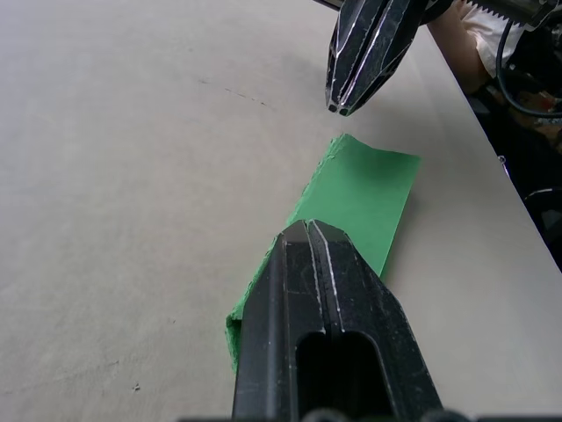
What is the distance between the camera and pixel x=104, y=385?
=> 2.9 in.
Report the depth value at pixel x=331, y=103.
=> 5.2 in.
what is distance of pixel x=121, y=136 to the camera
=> 4.6 in.
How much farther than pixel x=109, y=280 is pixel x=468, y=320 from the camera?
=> 1.3 in.
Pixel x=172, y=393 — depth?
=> 3.0 in.
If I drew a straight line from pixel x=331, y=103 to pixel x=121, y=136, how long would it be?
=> 3.0 in.
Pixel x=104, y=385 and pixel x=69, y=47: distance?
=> 4.9 in.
